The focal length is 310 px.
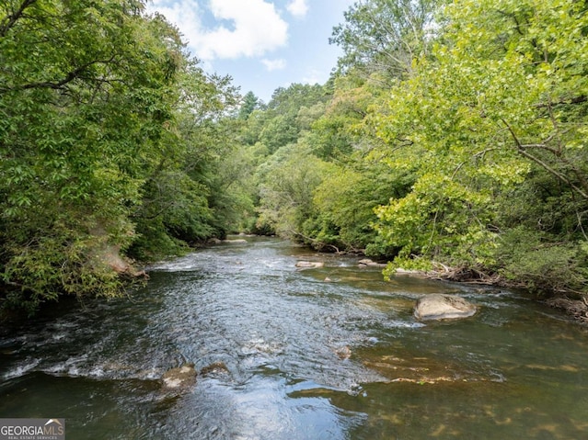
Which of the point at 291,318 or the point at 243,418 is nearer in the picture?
the point at 243,418

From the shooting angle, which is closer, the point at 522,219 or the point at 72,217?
the point at 72,217

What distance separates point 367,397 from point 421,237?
3.70 metres

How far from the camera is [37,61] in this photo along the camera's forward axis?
14.9 feet

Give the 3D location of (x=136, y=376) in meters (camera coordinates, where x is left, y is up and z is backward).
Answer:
(2.80, -2.78, -5.49)

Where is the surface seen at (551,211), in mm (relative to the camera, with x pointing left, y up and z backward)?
(-7824, 254, -9348)

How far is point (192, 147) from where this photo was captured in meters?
17.4

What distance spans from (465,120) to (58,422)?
28.9 ft

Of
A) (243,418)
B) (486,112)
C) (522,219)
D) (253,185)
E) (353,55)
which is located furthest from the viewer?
(253,185)

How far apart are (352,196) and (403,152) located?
5.23 m

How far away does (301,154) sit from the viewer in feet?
120

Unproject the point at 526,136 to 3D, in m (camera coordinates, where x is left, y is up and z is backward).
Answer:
(-5.95, 2.14, -7.86)

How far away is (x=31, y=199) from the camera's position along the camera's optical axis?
17.6ft

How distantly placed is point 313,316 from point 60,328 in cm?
642

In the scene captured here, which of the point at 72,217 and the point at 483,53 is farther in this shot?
the point at 483,53

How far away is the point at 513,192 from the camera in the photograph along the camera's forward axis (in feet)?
33.7

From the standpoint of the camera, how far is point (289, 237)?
3081 centimetres

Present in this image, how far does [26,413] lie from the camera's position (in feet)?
14.2

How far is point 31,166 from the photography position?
4.97 m

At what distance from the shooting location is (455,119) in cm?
685

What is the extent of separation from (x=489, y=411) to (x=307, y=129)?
2163 inches

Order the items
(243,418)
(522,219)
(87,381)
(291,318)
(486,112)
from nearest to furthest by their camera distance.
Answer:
(243,418) → (87,381) → (486,112) → (291,318) → (522,219)

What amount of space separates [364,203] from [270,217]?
50.3ft
